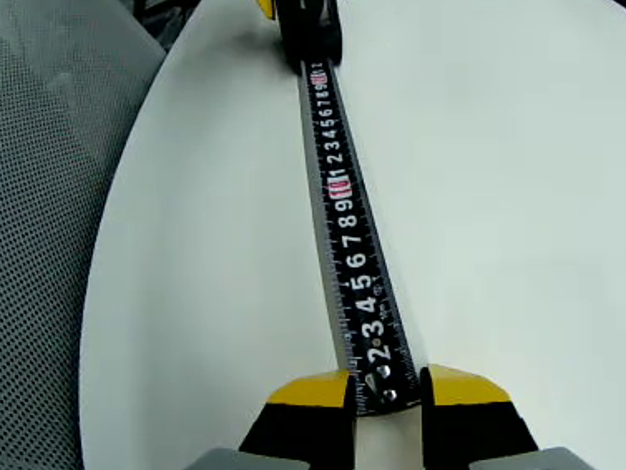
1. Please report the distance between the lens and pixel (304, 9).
208 mm
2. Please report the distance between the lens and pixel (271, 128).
219 mm
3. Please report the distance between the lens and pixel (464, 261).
146 mm
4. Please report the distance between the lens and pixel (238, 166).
206 mm
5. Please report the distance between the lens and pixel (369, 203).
160 mm
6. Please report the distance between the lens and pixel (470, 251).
148 mm
